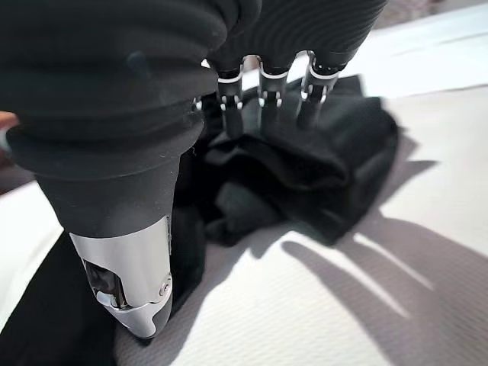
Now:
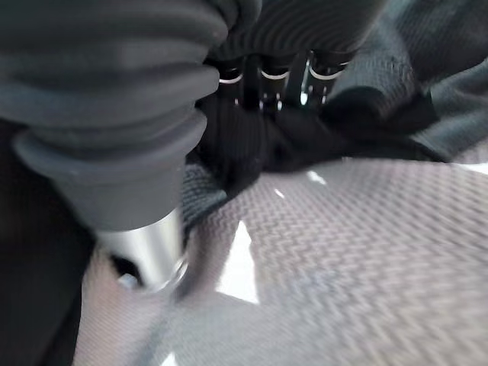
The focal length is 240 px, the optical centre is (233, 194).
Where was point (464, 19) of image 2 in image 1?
[321, 146]
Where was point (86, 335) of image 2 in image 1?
out of view
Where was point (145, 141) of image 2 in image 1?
on the gripper
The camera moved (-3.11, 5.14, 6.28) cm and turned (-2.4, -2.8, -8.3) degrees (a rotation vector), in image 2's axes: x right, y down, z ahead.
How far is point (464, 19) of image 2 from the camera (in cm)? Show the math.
In image 1: (321, 146)
Lens distortion: too large to triangulate
Depth ≈ 11.1 cm
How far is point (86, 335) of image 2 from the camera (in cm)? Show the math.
In image 1: out of view, so can't triangulate
Depth ≈ 9.6 cm
